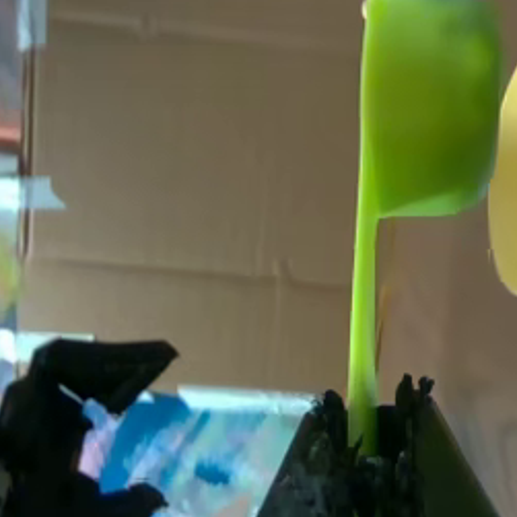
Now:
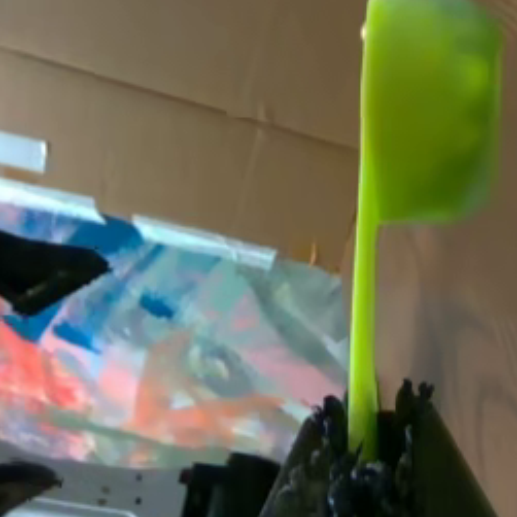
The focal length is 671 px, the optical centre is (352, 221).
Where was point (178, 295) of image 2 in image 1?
[230, 458]
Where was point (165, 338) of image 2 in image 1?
[225, 506]
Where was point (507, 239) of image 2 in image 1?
[492, 303]
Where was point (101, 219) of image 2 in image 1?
[150, 397]
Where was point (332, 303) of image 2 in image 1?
hidden
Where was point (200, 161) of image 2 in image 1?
[230, 324]
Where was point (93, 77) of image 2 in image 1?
[127, 268]
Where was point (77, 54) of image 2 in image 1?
[111, 252]
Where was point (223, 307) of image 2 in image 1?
[273, 462]
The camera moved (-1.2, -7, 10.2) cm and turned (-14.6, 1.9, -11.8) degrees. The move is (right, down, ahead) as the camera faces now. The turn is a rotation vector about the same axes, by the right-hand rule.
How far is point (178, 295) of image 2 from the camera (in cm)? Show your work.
Match in image 1: (230, 458)
Lens distortion: small
Without the rotation = (230, 458) rotated by (14.6, -1.9, 11.8) degrees = (187, 250)
Shift in y = 250 - 295 = -45 px
Pixels from centre = 250 - 221 = 29 px
Depth = (focal length * move down - pixels from centre * move ahead) / shift = (671 * (-7) - 29 * 10.2) / (-45) = (-4697 - 295.8) / (-45) = -4992.8 / (-45) = 111.0 cm
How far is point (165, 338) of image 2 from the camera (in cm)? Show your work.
Match in image 1: (225, 506)
Lens distortion: small
Without the rotation = (225, 506) rotated by (14.6, -1.9, 11.8) degrees = (175, 291)
Shift in y = 291 - 338 = -47 px
Pixels from centre = 291 - 221 = 70 px
Depth = (focal length * move down - pixels from centre * move ahead) / shift = (671 * (-7) - 70 * 10.2) / (-47) = (-4697 - 714) / (-47) = -5411 / (-47) = 115.1 cm
